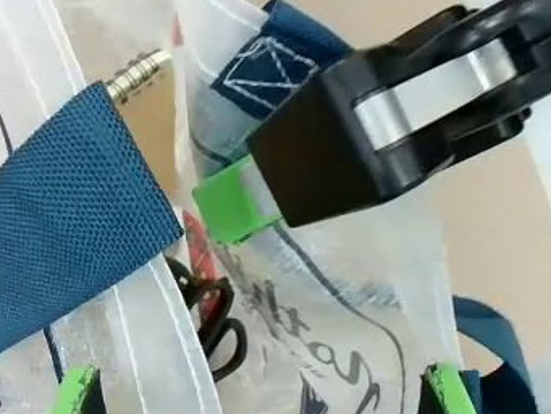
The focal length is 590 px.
- How far away does pixel (322, 170) sit from the point where this was shot? Roughly is fine. Tell me briefly.
- Close to 11 centimeters.
- How far from the camera would you say pixel (407, 83) is? Roughly is fine. Tell me briefly.
- Depth: 10 centimeters.
- Of pixel (304, 188) and pixel (496, 274), which is a longer way from the camera? Answer in a sentence.
- That would be pixel (496, 274).
- Quick one: pixel (390, 80) or pixel (524, 342), which is farther out from the camera? Answer in a sentence.
- I think pixel (524, 342).
- What depth does the camera see pixel (504, 38) at? Roughly is fine. Answer in a sentence.
- Pixel (504, 38) sits about 11 centimeters away.
- How far would I have to move to get from pixel (504, 38) to pixel (304, 188) in a straight line? Roughly is fine. Tell me briefly.
- Just about 5 centimeters.
- Judging from the image, how far is pixel (496, 274) from pixel (322, 170)? Roughly is fine. Tell me briefly.
- Approximately 54 centimeters.
